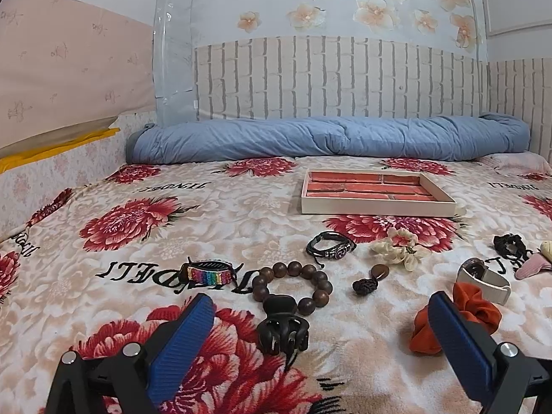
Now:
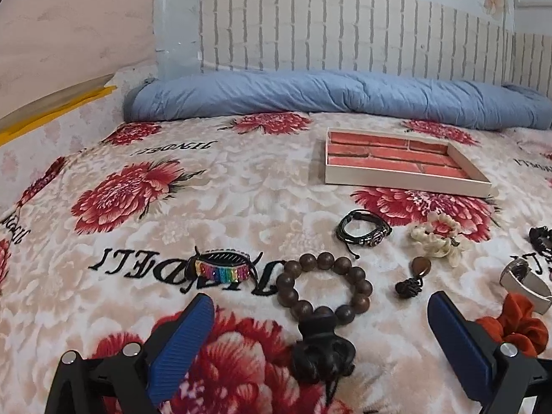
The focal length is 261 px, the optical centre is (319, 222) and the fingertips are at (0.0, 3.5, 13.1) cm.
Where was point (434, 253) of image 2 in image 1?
[392, 260]
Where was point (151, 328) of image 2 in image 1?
[147, 318]
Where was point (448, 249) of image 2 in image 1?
[403, 255]
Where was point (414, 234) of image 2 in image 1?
[375, 247]
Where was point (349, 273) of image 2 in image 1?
[314, 277]
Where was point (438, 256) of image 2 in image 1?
[395, 263]
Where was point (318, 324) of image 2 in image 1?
[279, 306]
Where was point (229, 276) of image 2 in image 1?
[214, 278]
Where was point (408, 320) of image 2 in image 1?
[363, 311]
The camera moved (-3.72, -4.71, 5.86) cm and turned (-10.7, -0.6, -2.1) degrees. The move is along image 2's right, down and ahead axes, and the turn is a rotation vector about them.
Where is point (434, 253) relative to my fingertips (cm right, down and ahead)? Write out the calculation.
In image 1: (392, 260)
Lens distortion: too large to triangulate
Depth ≈ 29.7 cm
Right of the camera ≈ 14.2 cm
Down from the camera ≈ 3.8 cm
From the fingertips = (right, down, depth) - fingertips = (14.2, 3.8, 29.7) - (0.0, 3.5, 13.1) = (14.2, 0.3, 16.6) cm
If I closed now, would that point be between the fingertips? no
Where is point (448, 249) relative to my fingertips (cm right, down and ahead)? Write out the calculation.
In image 1: (403, 255)
Lens distortion: too large to triangulate
Depth ≈ 29.1 cm
Right of the camera ≈ 15.8 cm
Down from the camera ≈ 3.3 cm
From the fingertips = (right, down, depth) - fingertips = (15.8, 3.3, 29.1) - (0.0, 3.5, 13.1) = (15.8, -0.2, 16.0) cm
If I closed now, would that point be between the fingertips? no
